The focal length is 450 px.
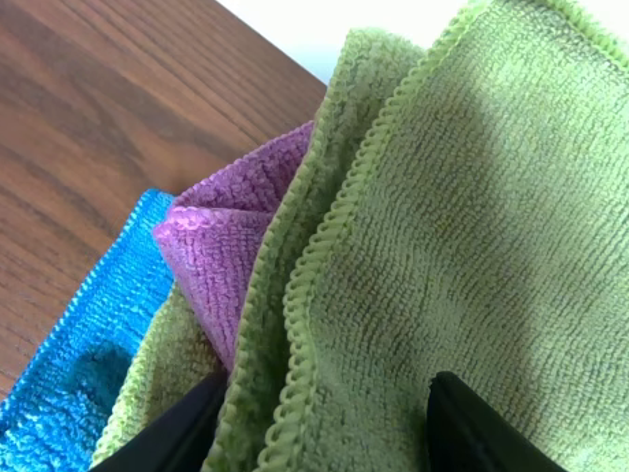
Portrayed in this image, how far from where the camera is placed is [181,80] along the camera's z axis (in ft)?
0.763

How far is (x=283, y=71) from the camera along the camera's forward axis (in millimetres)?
259

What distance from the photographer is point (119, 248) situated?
0.163m

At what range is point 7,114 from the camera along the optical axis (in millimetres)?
196

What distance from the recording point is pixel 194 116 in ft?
0.752

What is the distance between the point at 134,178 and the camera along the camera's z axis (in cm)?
20.8

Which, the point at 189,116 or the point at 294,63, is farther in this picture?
the point at 294,63

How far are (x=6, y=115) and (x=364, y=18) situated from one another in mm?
201

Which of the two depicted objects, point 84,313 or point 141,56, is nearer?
point 84,313

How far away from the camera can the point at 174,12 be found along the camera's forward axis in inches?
9.59

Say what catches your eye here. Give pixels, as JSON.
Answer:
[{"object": "green cloth", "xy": [531, 236]}]

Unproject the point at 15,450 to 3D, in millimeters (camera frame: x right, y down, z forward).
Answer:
(-75, 54, 112)

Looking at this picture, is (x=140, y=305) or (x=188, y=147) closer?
(x=140, y=305)

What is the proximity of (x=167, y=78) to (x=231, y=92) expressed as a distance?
0.033 metres

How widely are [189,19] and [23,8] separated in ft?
0.253

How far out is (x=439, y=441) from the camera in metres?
0.085

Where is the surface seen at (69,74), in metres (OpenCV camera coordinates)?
(-0.116, -0.076, 0.212)

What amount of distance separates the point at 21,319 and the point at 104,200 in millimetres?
58
